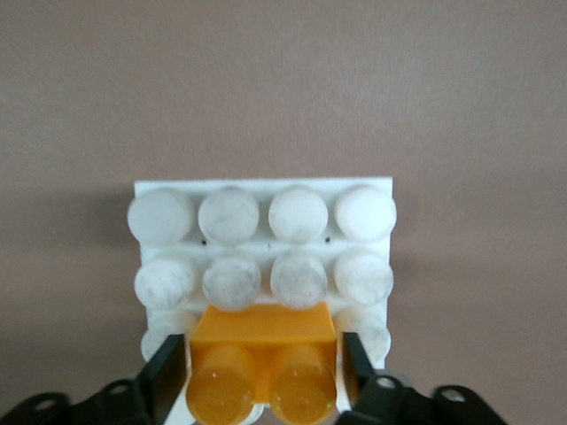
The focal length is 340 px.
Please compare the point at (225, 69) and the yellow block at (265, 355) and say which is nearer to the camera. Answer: yellow block at (265, 355)
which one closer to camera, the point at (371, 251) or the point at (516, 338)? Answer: point at (371, 251)
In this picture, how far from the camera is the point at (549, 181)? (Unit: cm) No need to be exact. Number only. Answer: 18
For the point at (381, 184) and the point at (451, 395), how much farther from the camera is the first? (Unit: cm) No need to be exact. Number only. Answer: 7
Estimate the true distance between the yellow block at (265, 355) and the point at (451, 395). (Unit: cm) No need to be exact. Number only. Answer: 7
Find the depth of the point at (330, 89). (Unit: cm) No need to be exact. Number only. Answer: 17
